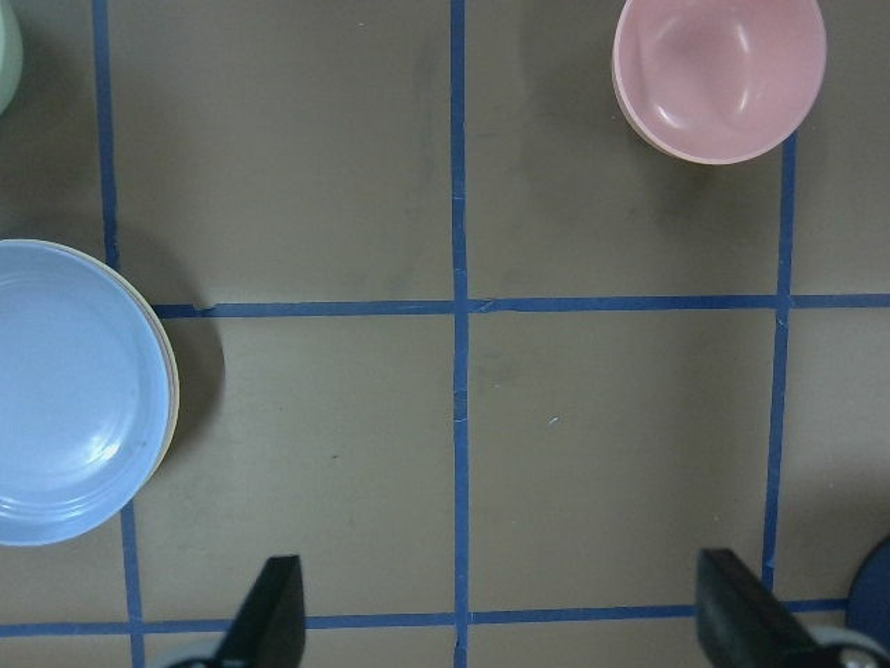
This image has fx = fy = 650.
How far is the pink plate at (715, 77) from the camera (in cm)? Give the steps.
Real size: about 13.4 cm
Opposite edges: (613, 82), (821, 82)
Size in pixels = 821 - 613 = 208 px
Depth = focal length * real size / size in pixels = 650 * 13.4 / 208 = 41.9 cm
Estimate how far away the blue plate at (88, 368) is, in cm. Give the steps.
Real size: about 18.8 cm
Opposite edges: (88, 529), (89, 258)
Size in pixels = sqrt((89 - 88)^2 + (529 - 258)^2) = 271 px
Depth = focal length * real size / size in pixels = 650 * 18.8 / 271 = 45.1 cm
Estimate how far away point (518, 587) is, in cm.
49.2
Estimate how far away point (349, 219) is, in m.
0.46
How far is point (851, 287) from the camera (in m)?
0.48
